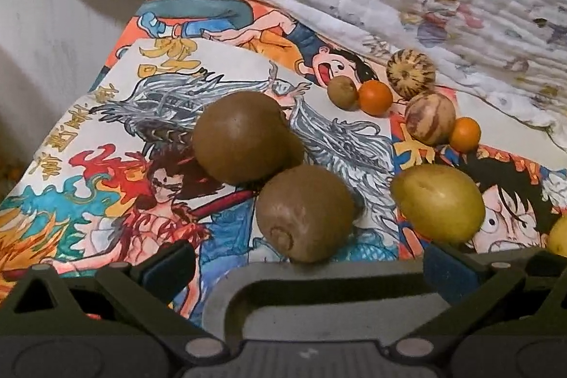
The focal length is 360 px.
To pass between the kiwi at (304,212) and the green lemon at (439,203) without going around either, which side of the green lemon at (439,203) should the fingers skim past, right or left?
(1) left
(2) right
1
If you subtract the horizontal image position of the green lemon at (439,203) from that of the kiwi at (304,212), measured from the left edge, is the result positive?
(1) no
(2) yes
1
